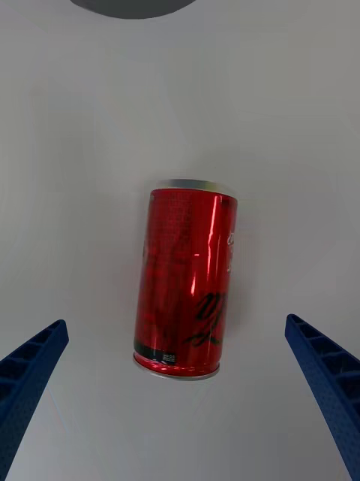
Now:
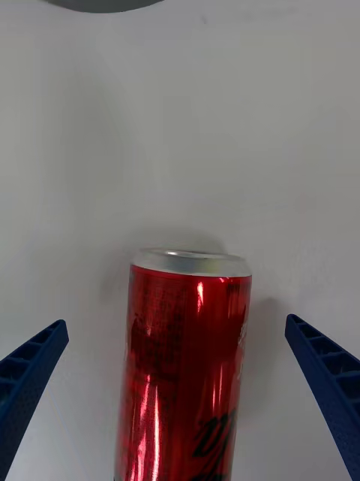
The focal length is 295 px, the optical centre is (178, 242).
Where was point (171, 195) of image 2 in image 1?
[178, 154]
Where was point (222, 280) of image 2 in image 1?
[217, 195]
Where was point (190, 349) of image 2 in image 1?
[195, 241]
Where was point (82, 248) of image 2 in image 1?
[109, 191]
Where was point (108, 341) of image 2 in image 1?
[126, 264]
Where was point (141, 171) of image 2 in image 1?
[156, 135]
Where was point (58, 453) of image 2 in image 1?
[82, 355]
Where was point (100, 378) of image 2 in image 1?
[118, 294]
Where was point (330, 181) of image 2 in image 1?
[295, 147]
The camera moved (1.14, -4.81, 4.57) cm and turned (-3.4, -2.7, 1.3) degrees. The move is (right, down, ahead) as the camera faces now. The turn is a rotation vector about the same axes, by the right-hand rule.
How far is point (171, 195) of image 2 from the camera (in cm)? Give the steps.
Match in image 1: (178, 154)
Lens distortion: small
With the camera's turn undone = (178, 154) rotated by (3.4, 2.7, -1.3) degrees = (190, 134)
Parallax in y = 134 − 195 = -61 px
Pixels from centre = 134 − 242 = -108 px
Depth = (focal length × move down − pixels from centre × move ahead) / parallax = (295 × (-4.81) − (-108) × 4.57) / (-61) = (-1418.95 − (-493.56)) / (-61) = -925.39 / (-61) = 15.2 cm
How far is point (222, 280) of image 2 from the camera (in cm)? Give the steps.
Match in image 1: (217, 195)
Lens distortion: small
With the camera's turn undone = (217, 195) rotated by (3.4, 2.7, -1.3) degrees = (230, 175)
Parallax in y = 175 − 280 = -105 px
Pixels from centre = 175 − 242 = -67 px
Depth = (focal length × move down − pixels from centre × move ahead) / parallax = (295 × (-4.81) − (-67) × 4.57) / (-105) = (-1418.95 − (-306.19)) / (-105) = -1112.76 / (-105) = 10.6 cm
